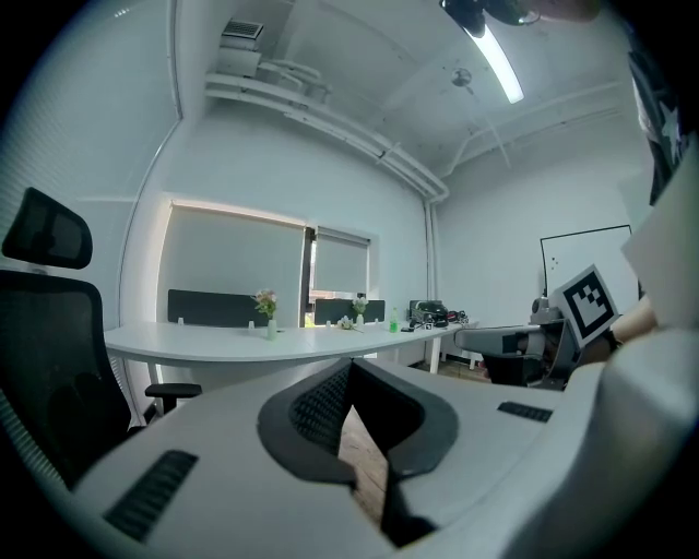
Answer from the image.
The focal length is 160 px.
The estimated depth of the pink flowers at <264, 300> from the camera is 0.85 metres.
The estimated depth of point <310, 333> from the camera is 1.14 metres.
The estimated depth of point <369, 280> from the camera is 1.95 metres.
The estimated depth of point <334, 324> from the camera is 1.43 metres.
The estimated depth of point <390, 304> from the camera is 1.91 metres.
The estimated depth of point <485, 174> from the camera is 1.84 metres.
